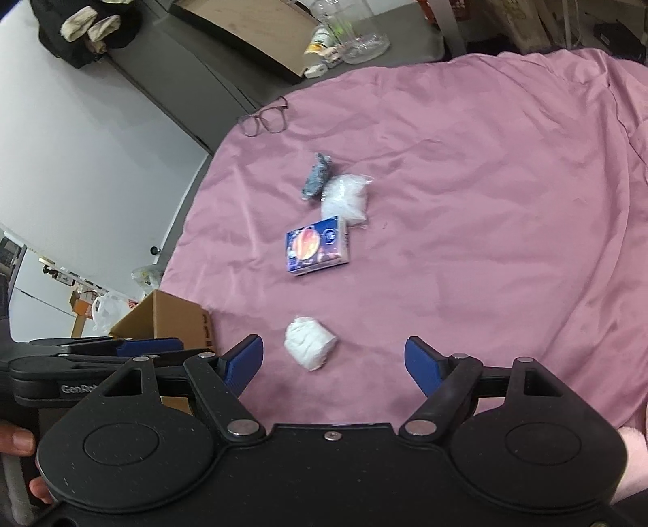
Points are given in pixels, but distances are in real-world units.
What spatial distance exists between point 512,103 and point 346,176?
0.23 metres

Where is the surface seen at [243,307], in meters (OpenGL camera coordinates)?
(-0.113, -0.050, -0.373)

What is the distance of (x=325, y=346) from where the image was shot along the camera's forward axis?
0.875 ft

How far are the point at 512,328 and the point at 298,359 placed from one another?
19.5 centimetres

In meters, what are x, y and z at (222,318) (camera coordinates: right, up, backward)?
(-0.147, -0.068, -0.386)

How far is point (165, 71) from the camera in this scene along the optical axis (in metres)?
1.03

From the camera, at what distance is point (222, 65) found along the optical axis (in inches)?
22.71

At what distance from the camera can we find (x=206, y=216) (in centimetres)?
50.7

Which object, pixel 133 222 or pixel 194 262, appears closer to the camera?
pixel 194 262

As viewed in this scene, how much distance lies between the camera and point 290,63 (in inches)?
24.95

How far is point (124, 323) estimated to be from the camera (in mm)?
358

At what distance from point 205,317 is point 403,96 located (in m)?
0.41

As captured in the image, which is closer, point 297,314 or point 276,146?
point 297,314

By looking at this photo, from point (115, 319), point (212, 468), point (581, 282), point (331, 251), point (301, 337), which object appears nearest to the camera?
point (212, 468)

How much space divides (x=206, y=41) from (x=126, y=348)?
72.0 cm

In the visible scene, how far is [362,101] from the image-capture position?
42.1 centimetres

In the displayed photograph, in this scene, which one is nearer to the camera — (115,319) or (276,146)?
(276,146)

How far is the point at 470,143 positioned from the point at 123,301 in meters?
1.58

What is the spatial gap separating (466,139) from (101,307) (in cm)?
156.1

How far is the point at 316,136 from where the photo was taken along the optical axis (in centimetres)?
43.8

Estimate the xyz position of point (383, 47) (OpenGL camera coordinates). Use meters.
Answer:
(0.112, 0.482, -0.526)

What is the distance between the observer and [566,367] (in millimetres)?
160

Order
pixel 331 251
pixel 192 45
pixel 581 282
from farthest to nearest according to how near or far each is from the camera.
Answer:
pixel 192 45 → pixel 331 251 → pixel 581 282
